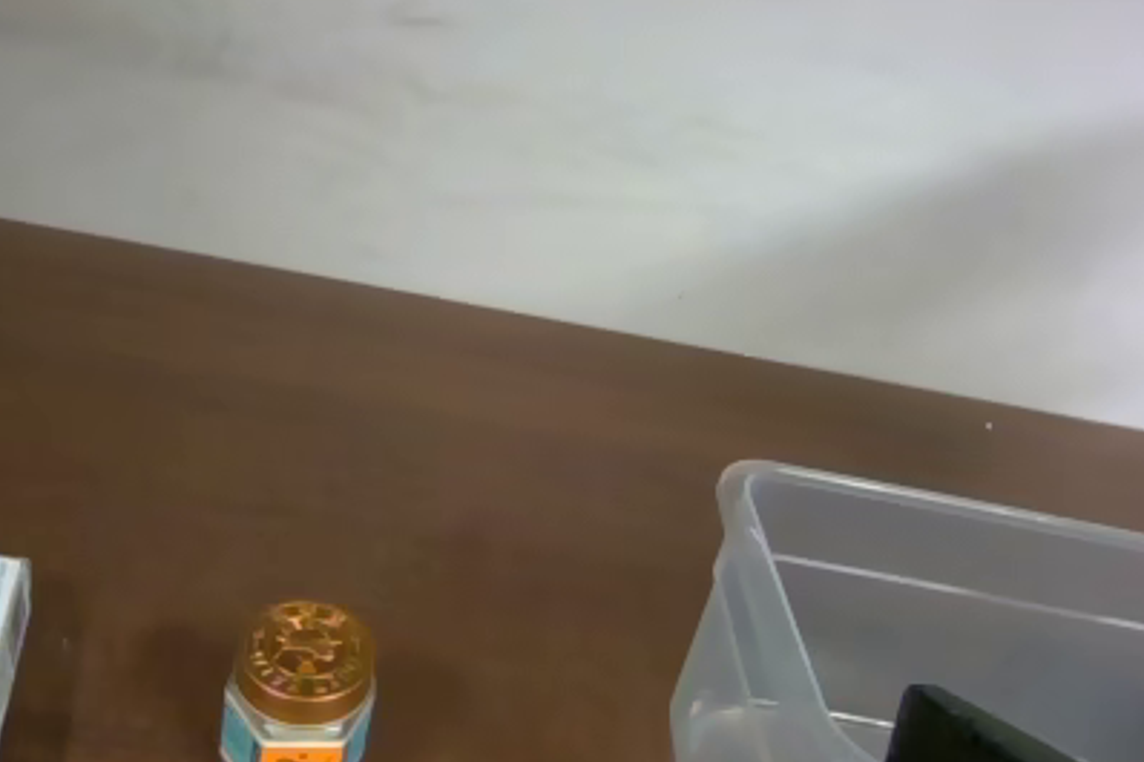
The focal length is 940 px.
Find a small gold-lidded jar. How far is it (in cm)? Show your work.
Pixel: (303, 680)
Edge pixels: (225, 703), (372, 703)
Apparent size = 372 - 225 = 147 px
Physical size ≈ 4.1 cm
Depth = focal length * physical size / apparent size = 940 * 4.1 / 147 = 26.2 cm
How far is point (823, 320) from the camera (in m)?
0.625
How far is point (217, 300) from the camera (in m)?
0.564
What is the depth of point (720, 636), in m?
0.270
